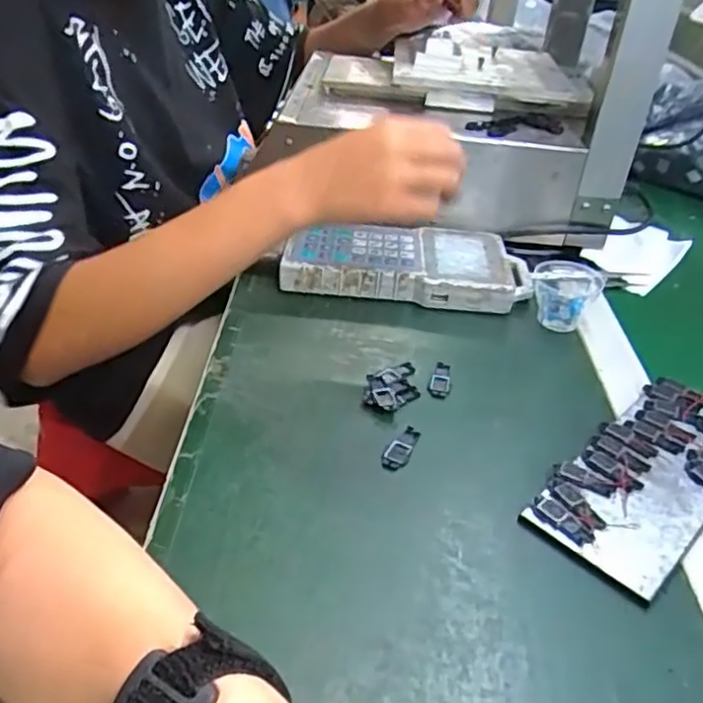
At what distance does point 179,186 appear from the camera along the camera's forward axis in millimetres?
742

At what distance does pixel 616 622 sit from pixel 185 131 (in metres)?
0.674

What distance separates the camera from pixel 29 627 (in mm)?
261

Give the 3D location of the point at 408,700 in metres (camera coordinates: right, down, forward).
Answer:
(0.026, 0.160, 0.312)

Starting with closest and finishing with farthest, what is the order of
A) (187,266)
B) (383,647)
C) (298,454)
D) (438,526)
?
1. (383,647)
2. (438,526)
3. (298,454)
4. (187,266)

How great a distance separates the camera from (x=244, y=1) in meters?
0.846

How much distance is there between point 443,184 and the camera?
0.482 meters

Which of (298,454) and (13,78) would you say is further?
(13,78)

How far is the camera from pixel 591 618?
13.81 inches

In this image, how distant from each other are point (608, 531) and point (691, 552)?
0.048m

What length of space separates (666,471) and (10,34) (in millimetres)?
578

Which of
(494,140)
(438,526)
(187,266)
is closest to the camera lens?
(438,526)

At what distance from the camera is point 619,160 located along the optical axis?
23.97 inches

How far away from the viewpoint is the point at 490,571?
0.370 meters

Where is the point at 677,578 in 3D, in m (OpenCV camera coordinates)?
(0.180, 0.125, 0.370)

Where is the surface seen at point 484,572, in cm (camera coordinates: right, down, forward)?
(7.3, 12.1, 36.9)

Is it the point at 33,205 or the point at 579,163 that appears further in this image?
the point at 579,163

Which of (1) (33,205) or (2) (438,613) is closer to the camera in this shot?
(2) (438,613)

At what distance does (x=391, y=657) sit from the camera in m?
0.328

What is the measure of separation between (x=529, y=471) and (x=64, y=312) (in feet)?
1.209

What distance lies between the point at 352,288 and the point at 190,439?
209 mm

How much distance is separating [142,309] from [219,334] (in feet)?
0.211

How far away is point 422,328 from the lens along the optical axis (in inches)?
21.81
